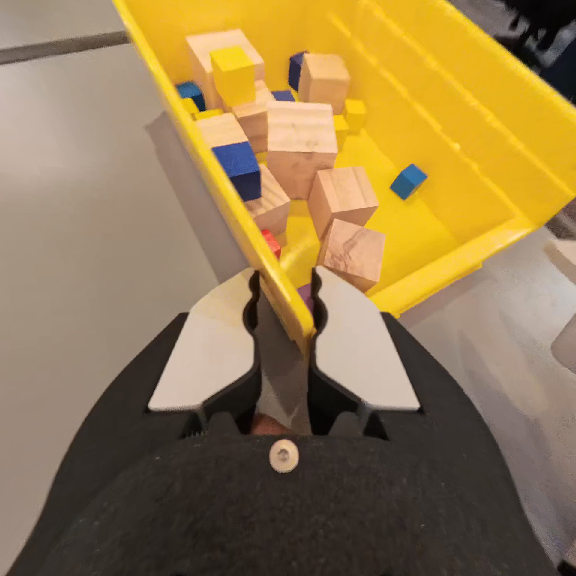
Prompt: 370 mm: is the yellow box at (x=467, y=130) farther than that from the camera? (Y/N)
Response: N

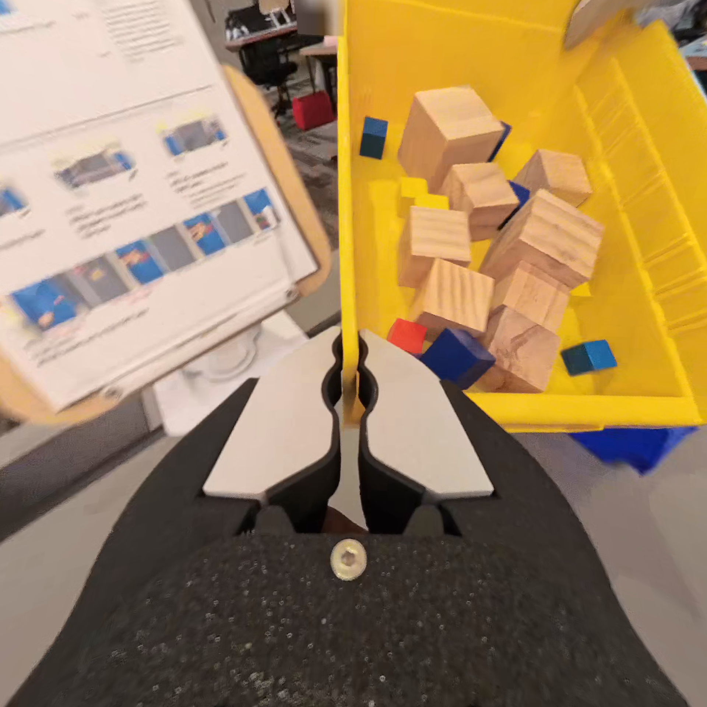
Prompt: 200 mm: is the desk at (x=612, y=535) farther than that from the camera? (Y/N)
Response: Y

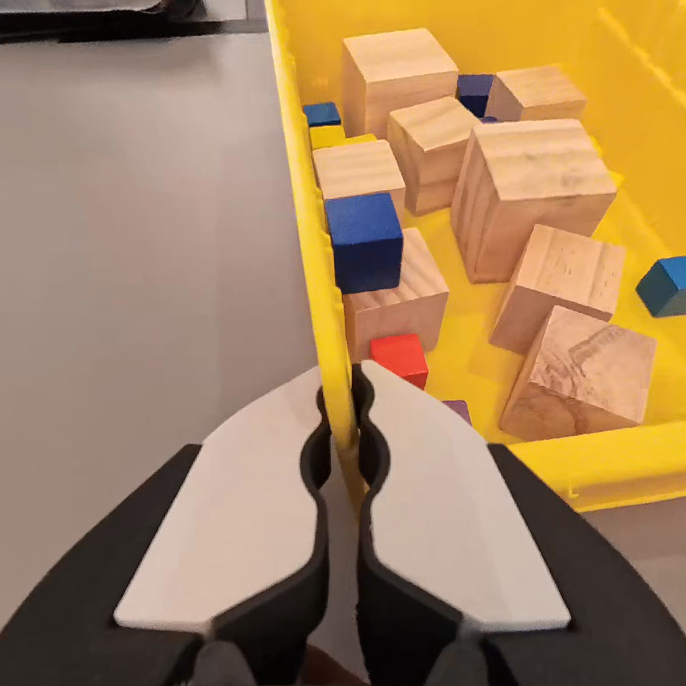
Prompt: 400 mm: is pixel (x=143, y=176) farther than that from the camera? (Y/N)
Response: N

